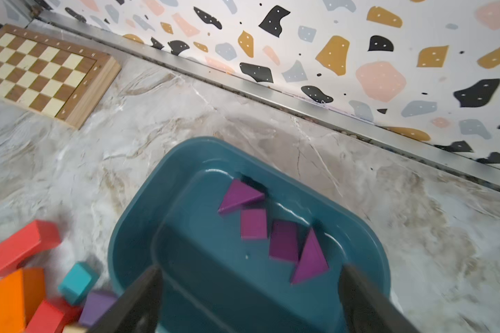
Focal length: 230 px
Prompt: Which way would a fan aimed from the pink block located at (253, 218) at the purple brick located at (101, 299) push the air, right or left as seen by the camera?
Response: left

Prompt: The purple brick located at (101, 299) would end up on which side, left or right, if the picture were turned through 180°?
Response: right

